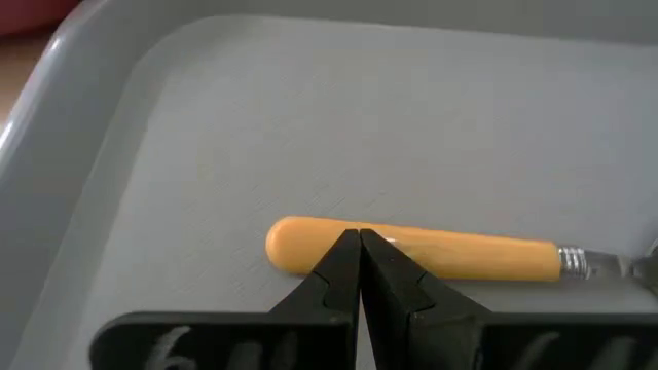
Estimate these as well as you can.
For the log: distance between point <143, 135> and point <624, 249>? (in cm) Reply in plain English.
The direct distance between point <143, 135> and point <624, 249> works out to 18.0 centimeters.

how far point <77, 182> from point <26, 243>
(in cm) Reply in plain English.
The vector from point <77, 182> to point <26, 243> has a length of 2.5 centimeters.

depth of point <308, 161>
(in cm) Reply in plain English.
The camera sees point <308, 161> at a depth of 12.6 centimeters.

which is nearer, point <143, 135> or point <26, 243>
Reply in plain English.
Between point <143, 135> and point <26, 243>, the one more in the foreground is point <26, 243>.

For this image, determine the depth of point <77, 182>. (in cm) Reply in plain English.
The picture puts point <77, 182> at a depth of 12.2 centimeters.

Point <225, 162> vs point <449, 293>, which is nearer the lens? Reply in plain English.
Between point <225, 162> and point <449, 293>, the one closer to the camera is point <449, 293>.

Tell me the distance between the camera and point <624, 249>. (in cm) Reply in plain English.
The depth of point <624, 249> is 11.1 centimeters.

